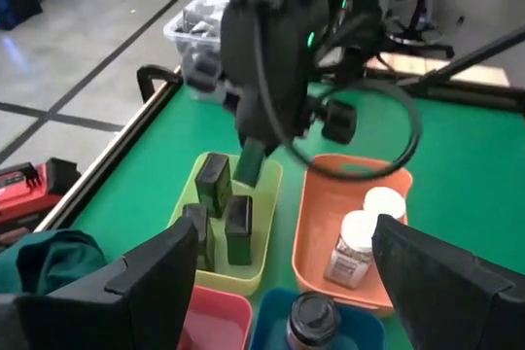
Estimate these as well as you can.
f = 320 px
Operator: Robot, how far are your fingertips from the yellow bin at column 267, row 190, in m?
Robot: about 0.387 m
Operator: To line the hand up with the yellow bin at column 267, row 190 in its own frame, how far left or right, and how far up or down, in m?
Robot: right: 0.008 m, down: 0.130 m
